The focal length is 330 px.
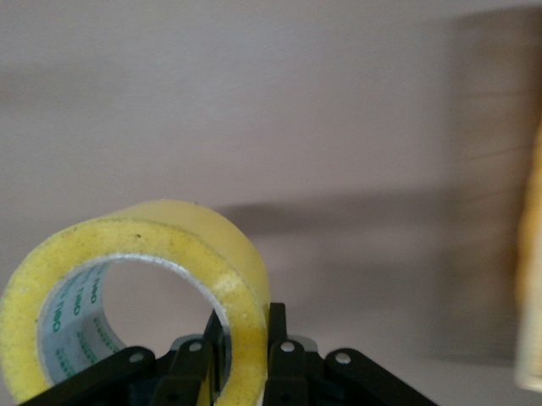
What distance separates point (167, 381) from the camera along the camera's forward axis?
0.307 ft

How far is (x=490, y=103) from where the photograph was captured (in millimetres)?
245

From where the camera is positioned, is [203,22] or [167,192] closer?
[203,22]

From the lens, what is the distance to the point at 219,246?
0.409 ft

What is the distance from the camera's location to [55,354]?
0.427 feet

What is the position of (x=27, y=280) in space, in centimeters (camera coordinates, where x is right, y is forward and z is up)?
(-9.0, 11.9, -2.8)

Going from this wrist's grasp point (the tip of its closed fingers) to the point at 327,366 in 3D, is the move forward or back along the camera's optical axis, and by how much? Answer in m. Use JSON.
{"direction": "back", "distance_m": 0.055}

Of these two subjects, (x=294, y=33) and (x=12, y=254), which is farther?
(x=12, y=254)

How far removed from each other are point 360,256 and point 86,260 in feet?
0.72

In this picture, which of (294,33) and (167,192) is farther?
(167,192)

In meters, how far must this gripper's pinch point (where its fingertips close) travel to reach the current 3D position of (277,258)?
0.12

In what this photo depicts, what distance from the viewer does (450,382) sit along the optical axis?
29.5 centimetres

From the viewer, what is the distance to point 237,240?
0.485 ft

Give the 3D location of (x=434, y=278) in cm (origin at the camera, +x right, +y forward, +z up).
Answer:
(13.8, 27.9, -6.4)

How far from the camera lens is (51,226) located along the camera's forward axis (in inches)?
11.64

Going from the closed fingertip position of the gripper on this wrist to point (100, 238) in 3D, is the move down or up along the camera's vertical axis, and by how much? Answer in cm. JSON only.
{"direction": "up", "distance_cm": 4.8}

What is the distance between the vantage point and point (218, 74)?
10.23 inches

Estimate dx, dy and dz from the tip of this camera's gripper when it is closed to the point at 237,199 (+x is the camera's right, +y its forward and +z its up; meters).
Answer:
(-0.019, 0.116, 0.064)

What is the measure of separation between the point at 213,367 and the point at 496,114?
0.26m

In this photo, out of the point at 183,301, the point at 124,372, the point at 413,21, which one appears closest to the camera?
the point at 124,372

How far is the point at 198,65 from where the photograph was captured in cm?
26.0

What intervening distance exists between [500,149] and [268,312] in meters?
0.23

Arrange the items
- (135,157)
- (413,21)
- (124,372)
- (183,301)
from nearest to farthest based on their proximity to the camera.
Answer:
1. (124,372)
2. (413,21)
3. (135,157)
4. (183,301)

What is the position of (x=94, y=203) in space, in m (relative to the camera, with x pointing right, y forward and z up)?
(-0.158, 0.289, 0.001)

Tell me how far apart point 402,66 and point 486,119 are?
0.08 meters

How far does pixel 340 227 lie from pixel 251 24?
0.581 feet

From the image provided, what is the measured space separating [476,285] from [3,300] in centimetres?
31.4
